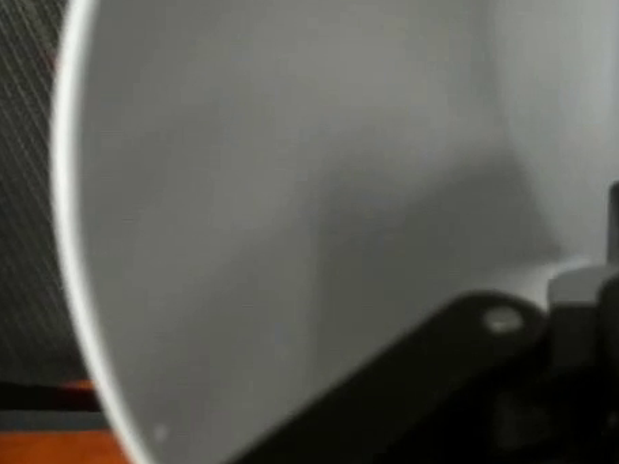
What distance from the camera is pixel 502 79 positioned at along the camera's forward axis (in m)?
0.166

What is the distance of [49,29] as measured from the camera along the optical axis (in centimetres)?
98.5

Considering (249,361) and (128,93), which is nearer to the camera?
(128,93)

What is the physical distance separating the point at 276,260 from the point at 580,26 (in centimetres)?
6.3

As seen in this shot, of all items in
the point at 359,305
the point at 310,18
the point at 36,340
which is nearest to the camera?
the point at 310,18

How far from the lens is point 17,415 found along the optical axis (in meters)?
0.995

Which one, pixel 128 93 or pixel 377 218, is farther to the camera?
pixel 377 218

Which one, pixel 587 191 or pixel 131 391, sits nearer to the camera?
pixel 131 391

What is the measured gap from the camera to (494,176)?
6.74 inches

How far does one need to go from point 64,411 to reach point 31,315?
6.84 inches

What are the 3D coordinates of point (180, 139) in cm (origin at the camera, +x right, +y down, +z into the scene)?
(-1.5, -1.2, 12.8)

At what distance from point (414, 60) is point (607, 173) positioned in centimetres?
4.1

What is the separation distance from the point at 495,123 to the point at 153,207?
0.218 ft

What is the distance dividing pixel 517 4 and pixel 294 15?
45 millimetres

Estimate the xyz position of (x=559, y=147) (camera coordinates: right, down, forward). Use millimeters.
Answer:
(43, -14, 169)

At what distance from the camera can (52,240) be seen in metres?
1.088

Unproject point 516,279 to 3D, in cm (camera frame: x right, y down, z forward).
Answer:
(3.6, 0.9, 17.5)

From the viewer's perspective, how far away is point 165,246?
13.1 centimetres

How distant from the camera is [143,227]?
0.418 feet

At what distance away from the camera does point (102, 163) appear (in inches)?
4.68

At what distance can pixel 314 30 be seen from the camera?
0.457 feet

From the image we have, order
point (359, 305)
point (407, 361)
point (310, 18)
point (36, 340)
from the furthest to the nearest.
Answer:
1. point (36, 340)
2. point (359, 305)
3. point (310, 18)
4. point (407, 361)
